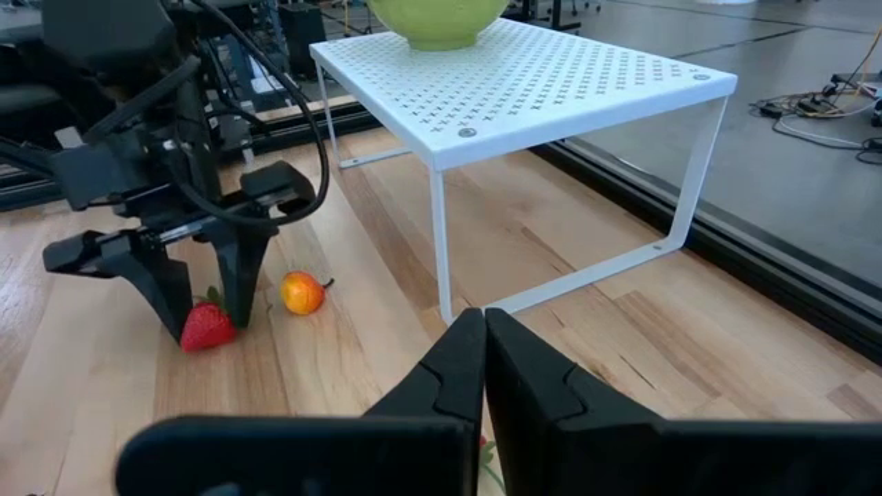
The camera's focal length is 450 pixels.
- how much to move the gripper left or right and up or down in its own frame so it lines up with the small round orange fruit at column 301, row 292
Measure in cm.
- The gripper should go 11.5 centimeters to the left and 8.9 centimeters down.
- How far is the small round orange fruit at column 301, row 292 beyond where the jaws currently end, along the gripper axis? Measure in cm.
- 19.7 centimeters in the pointing direction.
